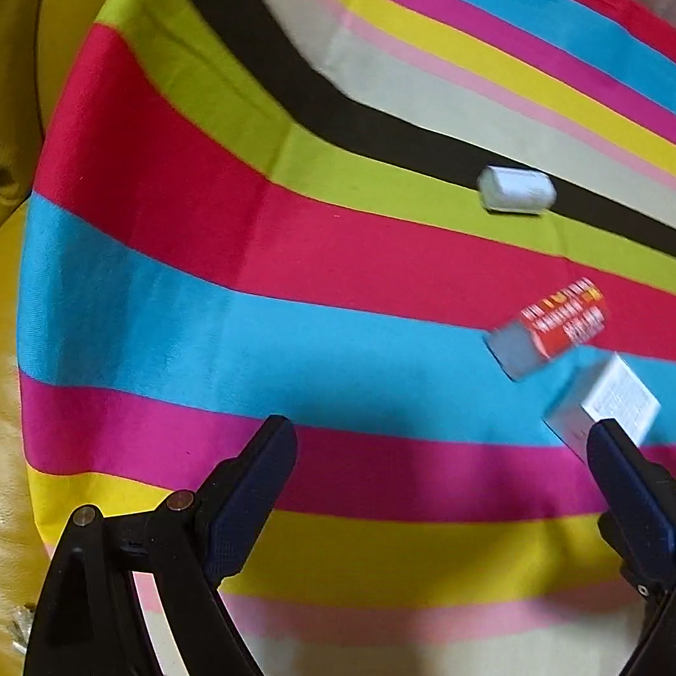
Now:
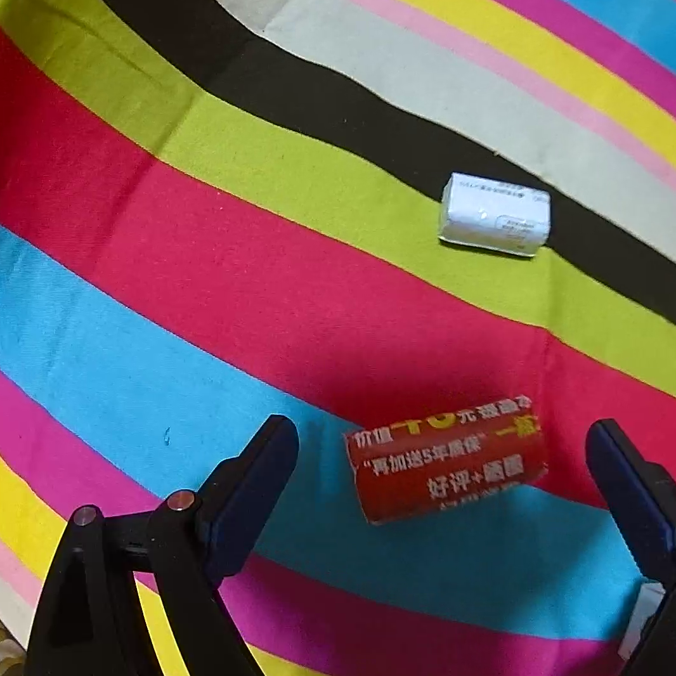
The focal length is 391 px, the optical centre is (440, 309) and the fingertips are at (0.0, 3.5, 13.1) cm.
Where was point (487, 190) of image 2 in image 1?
[514, 175]
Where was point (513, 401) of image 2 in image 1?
[584, 282]
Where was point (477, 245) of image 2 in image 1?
[513, 210]
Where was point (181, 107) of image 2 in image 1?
[281, 135]
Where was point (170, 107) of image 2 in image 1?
[274, 134]
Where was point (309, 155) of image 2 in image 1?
[382, 171]
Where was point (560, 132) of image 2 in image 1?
[528, 129]
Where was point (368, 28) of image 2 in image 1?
[387, 67]
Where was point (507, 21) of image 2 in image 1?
[472, 46]
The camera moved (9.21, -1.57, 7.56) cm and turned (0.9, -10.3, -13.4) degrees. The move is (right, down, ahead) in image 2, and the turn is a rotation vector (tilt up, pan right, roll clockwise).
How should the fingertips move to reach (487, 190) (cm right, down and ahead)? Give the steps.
Match in image 1: (514, 175)
Lens distortion: small
Corrected for the turn = (514, 175) rotated by (-0.9, 10.3, 13.4) degrees = (620, 204)
Parallax in x = 620 - 487 = 133 px
Pixels from centre = 620 - 440 = 180 px
Depth = (focal length × move right - pixels from centre × move ahead) / parallax = (391 × 9.21 - 180 × 7.56) / 133 = (3601.11 - 1360.8) / 133 = 2240.31 / 133 = 16.8 cm
Right of the camera ≈ 2.1 cm
Down from the camera ≈ -5.3 cm
From the fingertips = (right, down, depth) - fingertips = (2.1, -5.3, 16.8) - (0.0, 3.5, 13.1) = (2.1, -8.8, 3.7) cm
Is that point where the fingertips would close? no
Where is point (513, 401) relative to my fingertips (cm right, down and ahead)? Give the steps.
Match in image 1: (584, 282)
Lens distortion: small
Corrected for the turn = (584, 282) rotated by (-0.9, 10.3, 13.4) degrees = (672, 332)
Parallax in x = 672 - 513 = 159 px
Pixels from centre = 672 - 440 = 232 px
Depth = (focal length × move right - pixels from centre × move ahead) / parallax = (391 × 9.21 - 232 × 7.56) / 159 = (3601.11 - 1753.92) / 159 = 1847.19 / 159 = 11.6 cm
Right of the camera = (x - centre x) × depth / focal length = (513 - 440) × 11.6 / 391 = 2.2 cm
Down from the camera = (y - centre y) × depth / focal length = (401 - 309) × 11.6 / 391 = 2.7 cm
From the fingertips = (right, down, depth) - fingertips = (2.2, 2.7, 11.6) - (0.0, 3.5, 13.1) = (2.2, -0.8, -1.5) cm
Is that point where the fingertips would close? maybe
